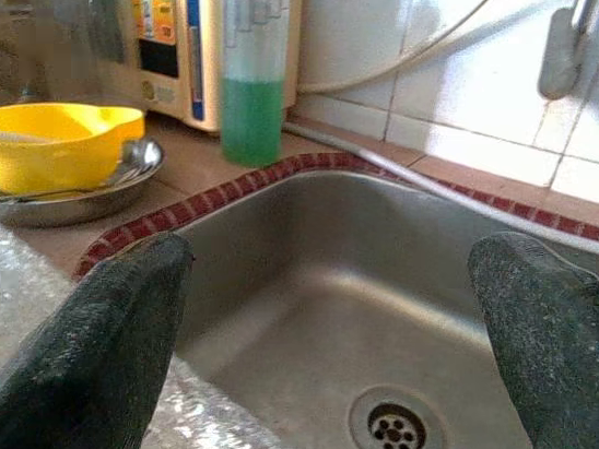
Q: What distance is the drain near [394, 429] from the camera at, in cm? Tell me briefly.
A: The camera sees the drain near [394, 429] at a depth of 37.5 cm.
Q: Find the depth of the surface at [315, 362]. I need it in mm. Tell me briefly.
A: From the viewpoint of this photo, the surface at [315, 362] is 427 mm away.
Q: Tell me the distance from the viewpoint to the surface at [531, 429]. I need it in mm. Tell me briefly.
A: The depth of the surface at [531, 429] is 76 mm.
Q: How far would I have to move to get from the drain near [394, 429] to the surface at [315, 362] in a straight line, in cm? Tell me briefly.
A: The surface at [315, 362] lies at a distance from the drain near [394, 429] of about 9.4 cm.
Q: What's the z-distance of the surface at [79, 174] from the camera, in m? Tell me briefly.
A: The camera is separated from the surface at [79, 174] by 0.311 m.
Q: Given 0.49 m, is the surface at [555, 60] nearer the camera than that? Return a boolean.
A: true
